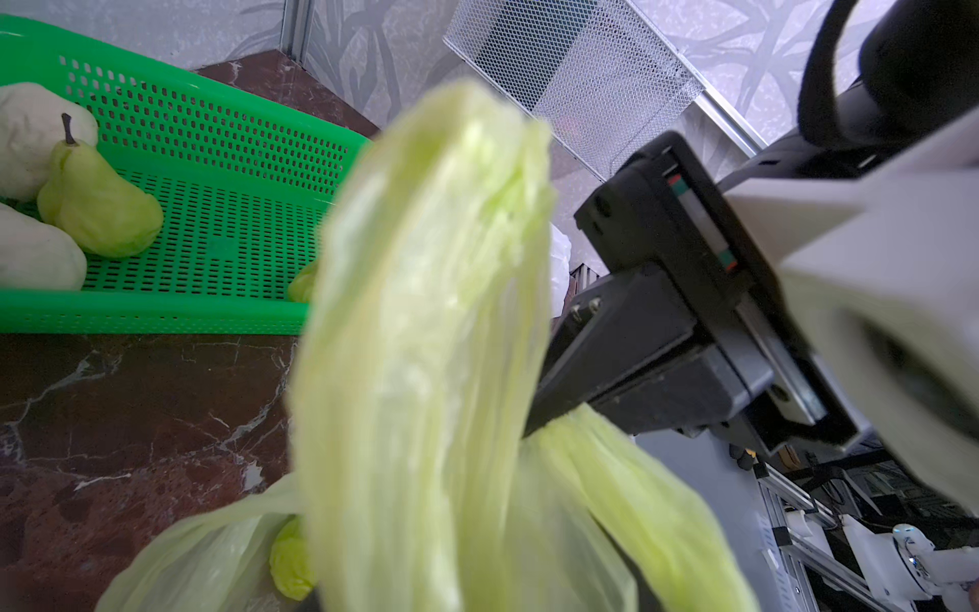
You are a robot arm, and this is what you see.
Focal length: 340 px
Figure out whether the pear seen at (97, 207) lies left or right of the hand. Answer: Left.
Tell me whether the pear seen at (97, 207) is above or below the gripper axis in the wrist view, and how far. Give it in inches. A rough figure will do. Answer: Up 1 inch.
How far forward, along the gripper's axis, is the pear seen at (97, 207) from the tips of the jaws, in inches? A rough figure will do. Answer: 9 inches.
